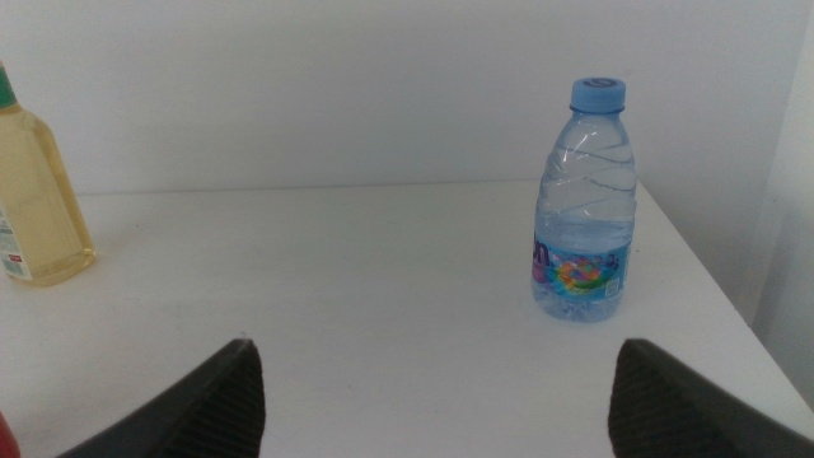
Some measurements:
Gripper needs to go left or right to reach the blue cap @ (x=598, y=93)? Relative to the end effector, the blue cap @ (x=598, y=93) falls on the right.
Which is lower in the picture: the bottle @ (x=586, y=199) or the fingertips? The fingertips are lower in the picture.
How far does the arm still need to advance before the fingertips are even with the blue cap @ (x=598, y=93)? The forward offset of the blue cap @ (x=598, y=93) from the gripper's fingertips along the approach axis is 23.9 cm.
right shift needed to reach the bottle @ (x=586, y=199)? yes
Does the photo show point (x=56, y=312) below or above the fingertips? In the photo, point (x=56, y=312) is above the fingertips.
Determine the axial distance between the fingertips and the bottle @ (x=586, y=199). Along where the gripper points, the separation between its tips and the bottle @ (x=586, y=199) is 24.7 cm.
